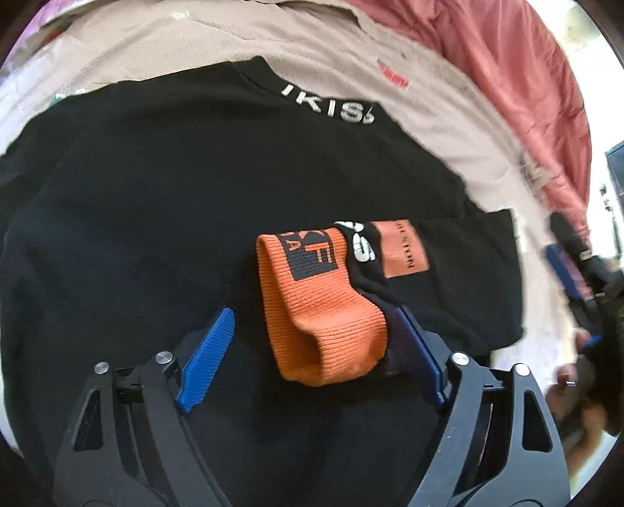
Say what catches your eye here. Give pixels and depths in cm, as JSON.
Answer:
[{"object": "orange label", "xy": [404, 250], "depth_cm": 16.3}]

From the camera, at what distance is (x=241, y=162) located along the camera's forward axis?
13.4cm

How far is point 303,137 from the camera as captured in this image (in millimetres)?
158

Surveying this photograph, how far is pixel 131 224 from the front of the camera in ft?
0.33

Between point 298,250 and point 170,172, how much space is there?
0.09 meters

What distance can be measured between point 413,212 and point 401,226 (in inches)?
0.89

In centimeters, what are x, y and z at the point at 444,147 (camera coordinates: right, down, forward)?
(16.7, -12.9, 25.1)

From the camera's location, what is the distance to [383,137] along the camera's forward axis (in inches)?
7.66

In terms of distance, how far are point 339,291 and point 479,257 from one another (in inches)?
6.54

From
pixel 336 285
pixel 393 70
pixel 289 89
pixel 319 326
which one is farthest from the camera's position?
pixel 393 70

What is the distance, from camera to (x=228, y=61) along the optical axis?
14.7cm

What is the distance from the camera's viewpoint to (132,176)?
105 mm

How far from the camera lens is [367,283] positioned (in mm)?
141

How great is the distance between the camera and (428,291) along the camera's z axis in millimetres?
163

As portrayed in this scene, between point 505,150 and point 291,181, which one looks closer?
point 291,181

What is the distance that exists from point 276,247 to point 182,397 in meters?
0.08

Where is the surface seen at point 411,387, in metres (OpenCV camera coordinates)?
(0.068, 0.095, 0.135)

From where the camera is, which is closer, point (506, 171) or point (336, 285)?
point (336, 285)
